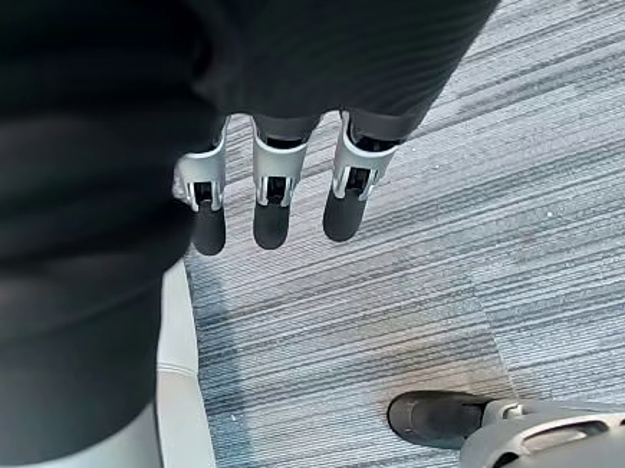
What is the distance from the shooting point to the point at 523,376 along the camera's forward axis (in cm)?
53.3

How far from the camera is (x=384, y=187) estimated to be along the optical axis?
0.634 metres

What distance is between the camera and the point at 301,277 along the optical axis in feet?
2.025

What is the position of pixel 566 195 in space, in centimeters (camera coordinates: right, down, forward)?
(30.2, -4.2, 58.8)

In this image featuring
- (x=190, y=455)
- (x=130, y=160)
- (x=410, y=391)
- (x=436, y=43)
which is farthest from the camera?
(x=410, y=391)

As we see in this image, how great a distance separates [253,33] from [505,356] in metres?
0.560

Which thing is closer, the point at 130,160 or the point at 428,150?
the point at 130,160

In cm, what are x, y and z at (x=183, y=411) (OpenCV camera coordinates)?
(-14.4, 20.1, 45.9)

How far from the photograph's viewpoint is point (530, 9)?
0.676m

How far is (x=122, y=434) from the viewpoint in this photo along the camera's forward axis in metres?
0.058

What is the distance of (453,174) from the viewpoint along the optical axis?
621mm

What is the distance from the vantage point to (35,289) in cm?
4.6

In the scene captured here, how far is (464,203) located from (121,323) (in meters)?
0.595

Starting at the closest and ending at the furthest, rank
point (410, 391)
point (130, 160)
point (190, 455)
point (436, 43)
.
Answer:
point (130, 160), point (436, 43), point (190, 455), point (410, 391)

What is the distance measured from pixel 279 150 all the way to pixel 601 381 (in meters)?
0.533

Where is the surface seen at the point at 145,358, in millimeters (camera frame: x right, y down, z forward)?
(-25, 19, 61)

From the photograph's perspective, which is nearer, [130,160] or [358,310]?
[130,160]

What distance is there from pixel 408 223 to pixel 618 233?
0.228 metres

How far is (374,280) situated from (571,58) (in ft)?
1.236

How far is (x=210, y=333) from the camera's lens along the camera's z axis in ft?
2.022

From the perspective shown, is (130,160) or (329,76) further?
(329,76)

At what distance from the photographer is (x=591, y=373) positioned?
52.4 cm

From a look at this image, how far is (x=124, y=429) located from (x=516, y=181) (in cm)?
61.9
